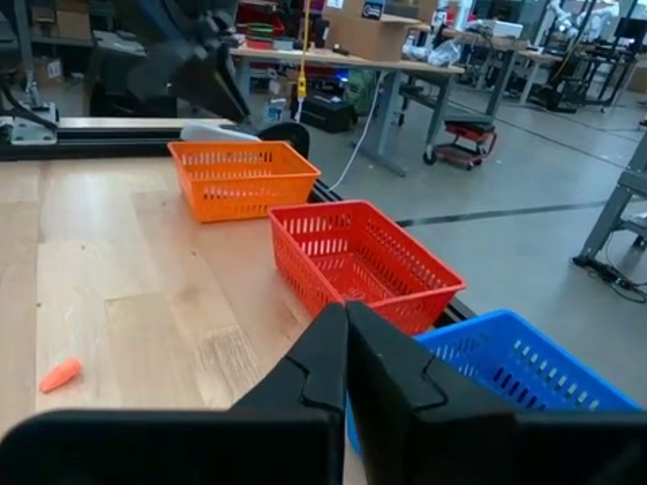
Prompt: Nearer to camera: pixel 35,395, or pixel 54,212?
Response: pixel 35,395

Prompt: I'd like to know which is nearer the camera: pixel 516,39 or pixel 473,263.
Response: pixel 473,263

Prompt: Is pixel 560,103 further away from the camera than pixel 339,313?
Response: yes

